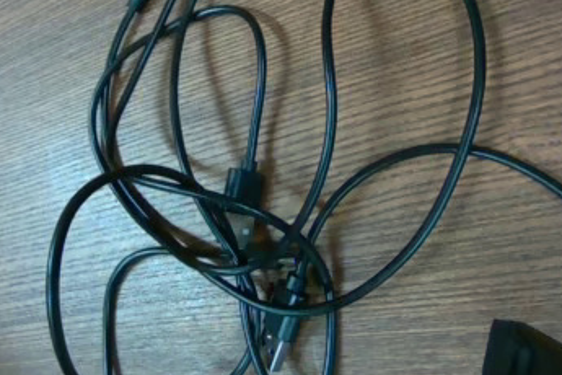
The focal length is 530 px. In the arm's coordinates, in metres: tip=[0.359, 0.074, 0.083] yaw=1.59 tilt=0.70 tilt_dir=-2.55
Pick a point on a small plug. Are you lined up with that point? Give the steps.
Small plug: at (289, 297)
Going straight down, the gripper lands at: (351, 293)
Gap right in the image ≈ -0.022 m
Gap up in the image ≈ -0.003 m
Image right, in the arm's axes = (cos(yaw), sin(yaw)) = (cos(1.59), sin(1.59)) = (-0.019, 1.000)
Image up, in the arm's axes = (-sin(yaw), cos(yaw)) = (-1.000, -0.019)
Move = gap right · image right + gap up · image up = -0.022 · (-0.019, 1.000) + (-0.003) · (-1.000, -0.019) = (0.003, -0.022) m
Target = tip + move = (0.359, 0.074) + (0.003, -0.022) = (0.362, 0.052) m
Length of the move = √(0.003² + (-0.022)²) = 0.022 m
Lined up (within 0.02 m)? 0.022 ≥ 0.02, so no
